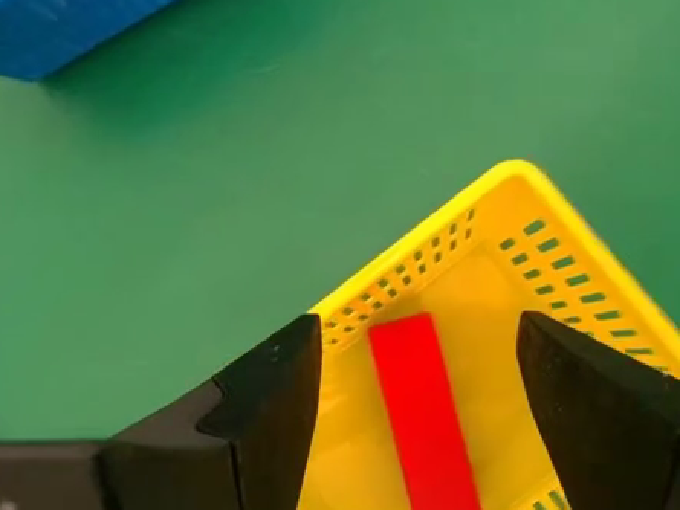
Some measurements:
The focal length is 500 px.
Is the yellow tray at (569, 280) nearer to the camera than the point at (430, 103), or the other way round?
The yellow tray at (569, 280) is closer.

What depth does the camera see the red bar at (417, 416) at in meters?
I'd say 0.169m.

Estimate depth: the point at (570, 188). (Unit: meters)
That's 0.191m.

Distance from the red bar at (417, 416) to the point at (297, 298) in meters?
Roughly 0.066m.

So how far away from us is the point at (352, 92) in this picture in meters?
Maybe 0.205m.

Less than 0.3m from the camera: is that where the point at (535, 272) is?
Yes.

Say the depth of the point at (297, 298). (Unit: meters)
Looks like 0.200m.

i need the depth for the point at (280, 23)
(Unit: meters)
It's roughly 0.211m from the lens.

